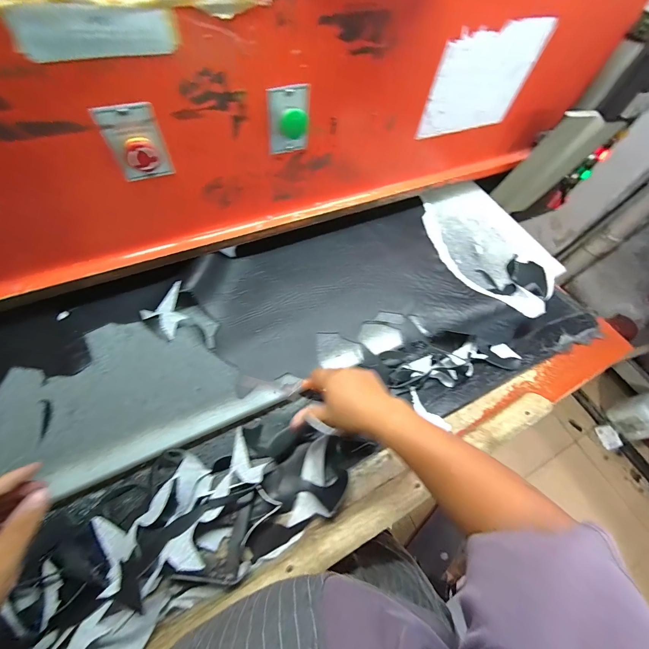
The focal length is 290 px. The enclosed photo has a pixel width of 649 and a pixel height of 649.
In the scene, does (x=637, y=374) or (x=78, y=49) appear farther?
(x=637, y=374)

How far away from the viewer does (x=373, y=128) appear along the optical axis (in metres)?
0.52

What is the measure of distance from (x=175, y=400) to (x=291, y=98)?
47.6cm

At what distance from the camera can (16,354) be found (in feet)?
1.46

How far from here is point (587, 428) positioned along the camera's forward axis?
1.65m

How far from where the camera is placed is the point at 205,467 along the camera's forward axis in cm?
44.1

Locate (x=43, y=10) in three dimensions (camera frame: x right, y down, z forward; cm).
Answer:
(-24.3, -27.1, 25.3)

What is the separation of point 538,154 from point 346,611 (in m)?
0.94

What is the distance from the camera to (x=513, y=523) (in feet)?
0.92

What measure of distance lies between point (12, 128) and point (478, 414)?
29.51 inches

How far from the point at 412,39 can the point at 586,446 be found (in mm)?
2099

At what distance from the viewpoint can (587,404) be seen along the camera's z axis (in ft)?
5.54

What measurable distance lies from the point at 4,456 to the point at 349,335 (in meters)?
0.53

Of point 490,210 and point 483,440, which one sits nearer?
point 483,440

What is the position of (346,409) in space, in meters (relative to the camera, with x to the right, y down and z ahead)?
(0.027, 0.105, 0.364)

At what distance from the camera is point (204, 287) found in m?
0.53

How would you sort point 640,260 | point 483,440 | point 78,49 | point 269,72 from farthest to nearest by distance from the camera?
point 640,260, point 483,440, point 269,72, point 78,49

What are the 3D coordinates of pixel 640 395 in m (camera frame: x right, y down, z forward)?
(1.722, 0.388, 1.593)

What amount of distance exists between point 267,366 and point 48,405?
318mm

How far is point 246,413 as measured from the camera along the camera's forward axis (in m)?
0.48

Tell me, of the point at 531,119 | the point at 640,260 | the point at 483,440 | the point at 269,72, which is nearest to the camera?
the point at 269,72

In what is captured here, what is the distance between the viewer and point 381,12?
0.38 metres

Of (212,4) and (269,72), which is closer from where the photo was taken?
(212,4)
